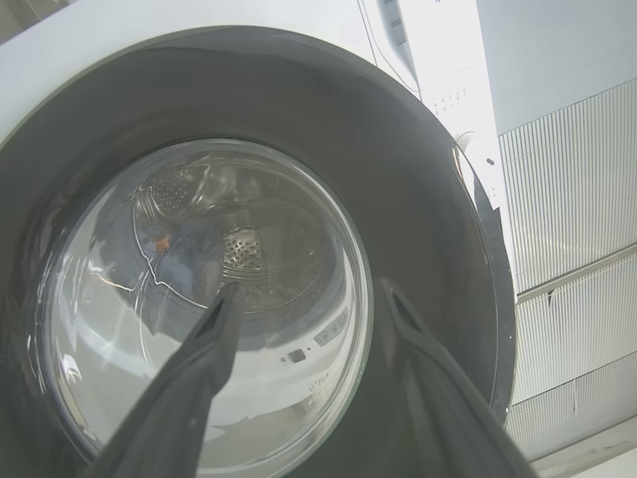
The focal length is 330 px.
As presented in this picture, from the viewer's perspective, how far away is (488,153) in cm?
34.6

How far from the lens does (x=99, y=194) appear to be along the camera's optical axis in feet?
1.052

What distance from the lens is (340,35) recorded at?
30.4 cm

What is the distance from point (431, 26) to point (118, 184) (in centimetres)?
34.5

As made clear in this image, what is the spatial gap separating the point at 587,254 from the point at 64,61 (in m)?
1.367

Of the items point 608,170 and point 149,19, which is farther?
point 608,170

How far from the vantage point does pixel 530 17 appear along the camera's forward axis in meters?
0.788

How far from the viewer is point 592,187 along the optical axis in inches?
37.79

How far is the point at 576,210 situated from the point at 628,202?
0.582 feet

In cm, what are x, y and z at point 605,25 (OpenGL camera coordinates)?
(76.1, 56.6, -79.9)

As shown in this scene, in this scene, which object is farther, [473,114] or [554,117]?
[554,117]

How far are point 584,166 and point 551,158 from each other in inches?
4.52

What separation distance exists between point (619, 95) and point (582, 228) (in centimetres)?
39.8

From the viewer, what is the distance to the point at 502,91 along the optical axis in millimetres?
849

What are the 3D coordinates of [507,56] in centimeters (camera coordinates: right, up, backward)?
(49.6, 47.8, -81.8)

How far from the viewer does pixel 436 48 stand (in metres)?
0.311

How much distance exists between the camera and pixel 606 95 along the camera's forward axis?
86.5 cm

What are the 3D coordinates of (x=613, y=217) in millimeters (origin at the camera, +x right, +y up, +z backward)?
(938, 68, -998)

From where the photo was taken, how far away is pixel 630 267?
3.492 feet

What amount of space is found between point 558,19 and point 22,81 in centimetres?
111.4
